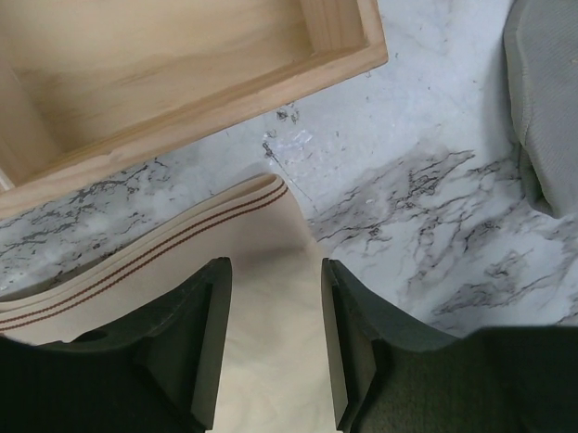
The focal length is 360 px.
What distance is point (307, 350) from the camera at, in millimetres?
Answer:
209 mm, roughly.
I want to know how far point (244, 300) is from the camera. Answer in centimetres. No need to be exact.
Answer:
Roughly 19 cm from the viewpoint.
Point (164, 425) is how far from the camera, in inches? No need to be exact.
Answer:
I'd say 3 in.
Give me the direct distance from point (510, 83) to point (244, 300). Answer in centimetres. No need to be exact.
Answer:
My estimate is 17 cm.
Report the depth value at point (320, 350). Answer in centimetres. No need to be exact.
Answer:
It's about 21 cm away.
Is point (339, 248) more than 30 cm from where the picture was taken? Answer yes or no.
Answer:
No
